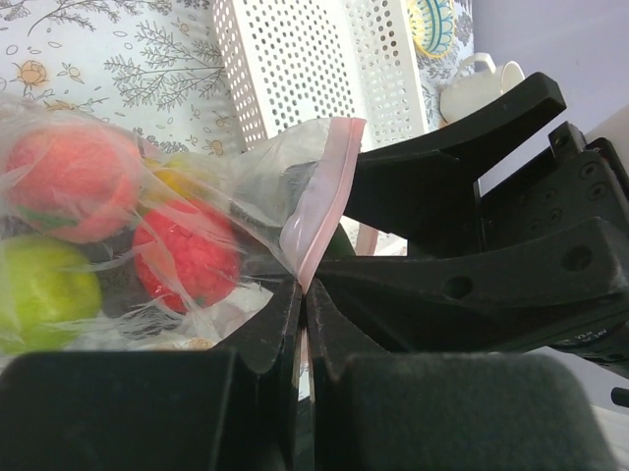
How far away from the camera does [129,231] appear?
23.6 cm

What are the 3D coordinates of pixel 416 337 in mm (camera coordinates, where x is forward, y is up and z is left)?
(150, -38, -43)

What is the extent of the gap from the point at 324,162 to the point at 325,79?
35.9 centimetres

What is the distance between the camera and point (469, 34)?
70.3 cm

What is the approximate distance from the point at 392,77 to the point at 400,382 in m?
0.52

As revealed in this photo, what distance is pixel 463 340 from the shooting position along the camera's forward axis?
0.454ft

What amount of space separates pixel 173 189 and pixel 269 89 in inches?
9.29

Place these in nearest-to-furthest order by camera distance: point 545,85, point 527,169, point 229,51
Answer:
point 545,85 → point 527,169 → point 229,51

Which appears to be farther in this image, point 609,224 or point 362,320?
point 362,320

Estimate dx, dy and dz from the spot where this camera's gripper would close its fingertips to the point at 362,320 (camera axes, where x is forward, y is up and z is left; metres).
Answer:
(0.002, -0.014, -0.023)

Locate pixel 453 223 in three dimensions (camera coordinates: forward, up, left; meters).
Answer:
(0.187, 0.008, -0.071)

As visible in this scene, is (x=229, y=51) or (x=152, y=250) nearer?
(x=152, y=250)

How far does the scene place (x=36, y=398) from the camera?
0.101ft

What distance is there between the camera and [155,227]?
0.24 meters

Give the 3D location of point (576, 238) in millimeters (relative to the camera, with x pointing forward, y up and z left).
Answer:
(104, 0, -74)

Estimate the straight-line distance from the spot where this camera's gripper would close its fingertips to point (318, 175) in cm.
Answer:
4.9

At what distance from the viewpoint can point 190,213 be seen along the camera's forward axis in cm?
24.3

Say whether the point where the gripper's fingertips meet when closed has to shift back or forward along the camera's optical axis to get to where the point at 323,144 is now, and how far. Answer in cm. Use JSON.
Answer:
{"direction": "forward", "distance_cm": 3.3}

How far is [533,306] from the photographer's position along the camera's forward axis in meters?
0.12

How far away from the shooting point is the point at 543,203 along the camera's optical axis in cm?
14.4

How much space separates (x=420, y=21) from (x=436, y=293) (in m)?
0.60

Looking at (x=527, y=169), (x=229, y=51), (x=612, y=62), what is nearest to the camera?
(x=527, y=169)

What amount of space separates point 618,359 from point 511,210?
0.259 ft

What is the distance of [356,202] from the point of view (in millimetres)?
195

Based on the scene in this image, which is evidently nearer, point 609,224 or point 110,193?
point 609,224

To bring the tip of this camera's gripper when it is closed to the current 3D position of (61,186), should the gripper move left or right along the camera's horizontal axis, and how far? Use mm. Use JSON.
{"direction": "left", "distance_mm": 142}

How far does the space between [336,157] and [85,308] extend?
0.606 feet
